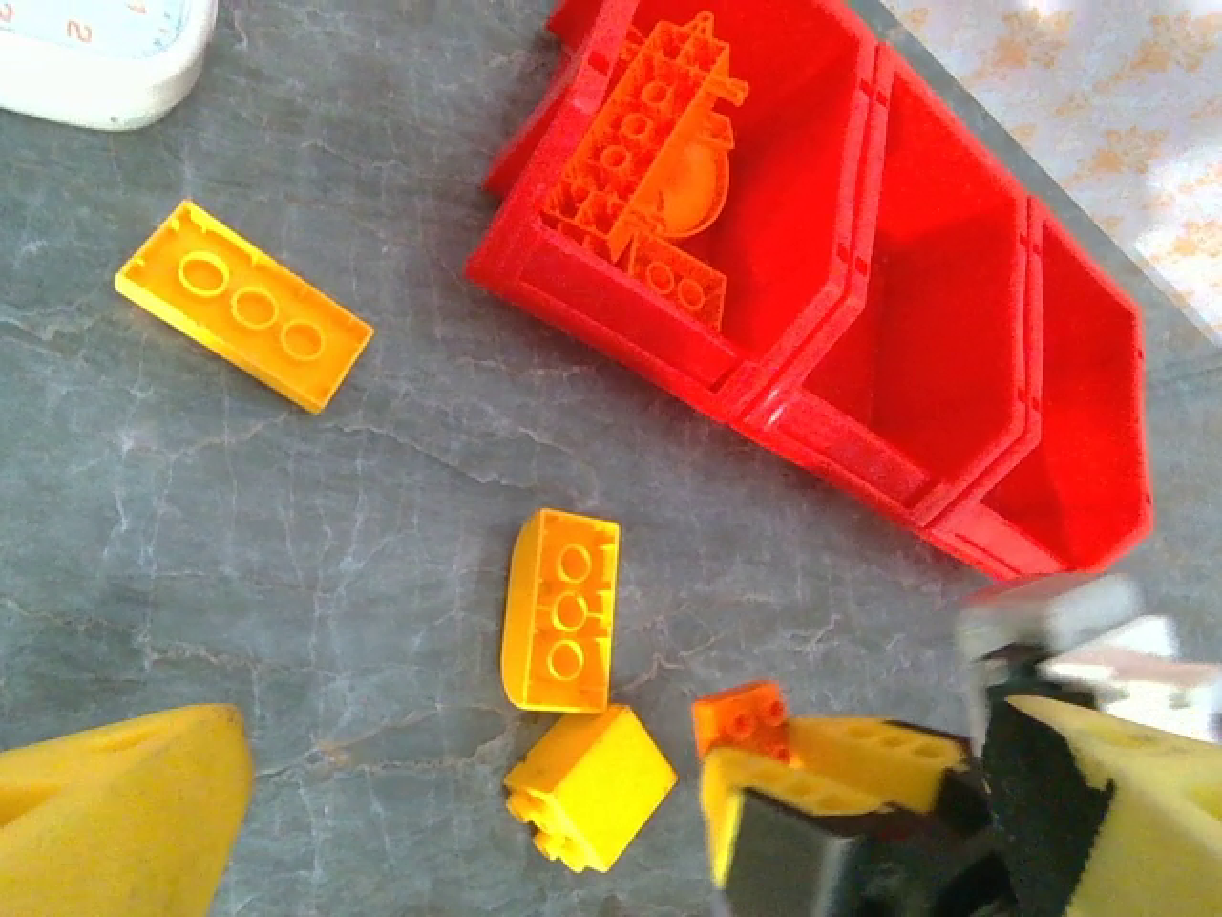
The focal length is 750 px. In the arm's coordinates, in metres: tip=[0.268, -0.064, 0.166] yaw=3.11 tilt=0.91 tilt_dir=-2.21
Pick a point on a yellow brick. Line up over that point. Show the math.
Yellow brick: pixel (596, 774)
Spot straight below the gripper: (295, 693)
Error right in the image ≈ 0.083 m
Error up in the image ≈ -0.025 m
Image right, in the arm's axes = (cos(yaw), sin(yaw)) = (cos(3.11), sin(3.11)) = (-1.000, 0.032)
Image up, in the arm's axes = (-sin(yaw), cos(yaw)) = (-0.032, -1.000)
Move = error right × image right + error up × image up = 0.083 × (-1.000, 0.032) + (-0.025) × (-0.032, -1.000) = (-0.082, 0.028) m
Goal = tip + move = (0.268, -0.064) + (-0.082, 0.028) = (0.186, -0.036) m
Length of the move = √((-0.082)² + 0.028²) = 0.087 m
Lined up before moving (within 0.02 m)? 0.087 ≥ 0.02, so no
